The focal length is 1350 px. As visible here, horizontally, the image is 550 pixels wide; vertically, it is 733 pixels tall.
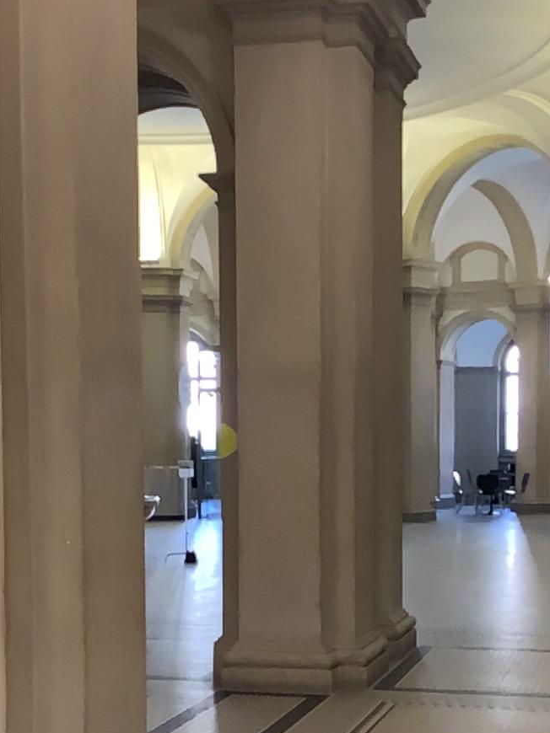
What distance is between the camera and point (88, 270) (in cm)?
436

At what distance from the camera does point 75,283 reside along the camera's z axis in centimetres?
435

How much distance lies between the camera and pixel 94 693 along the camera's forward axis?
4.36 metres

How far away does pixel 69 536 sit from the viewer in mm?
4323
